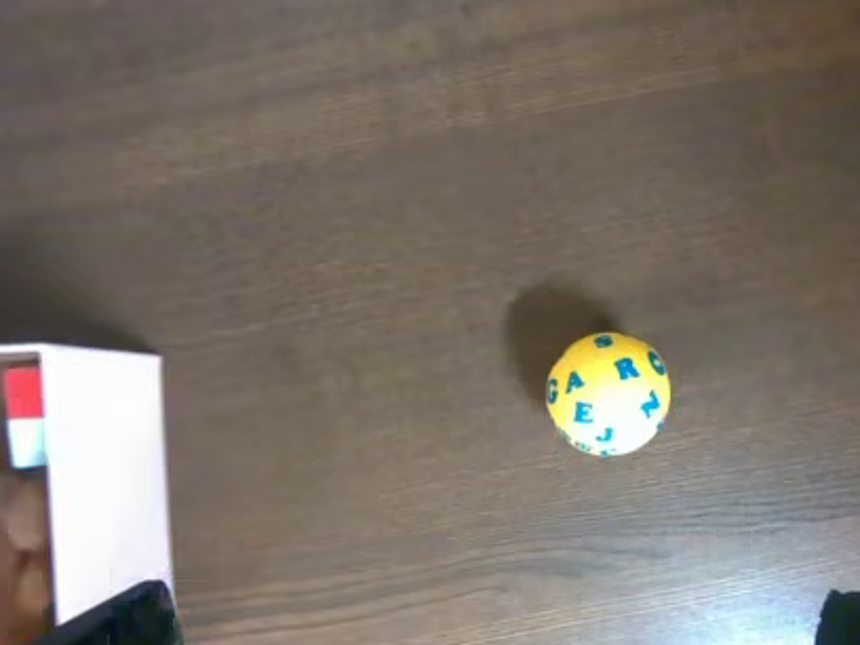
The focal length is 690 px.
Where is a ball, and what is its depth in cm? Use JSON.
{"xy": [610, 374], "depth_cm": 34.3}
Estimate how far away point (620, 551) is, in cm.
40.4
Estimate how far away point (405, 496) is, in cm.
40.1
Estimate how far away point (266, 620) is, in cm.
39.5
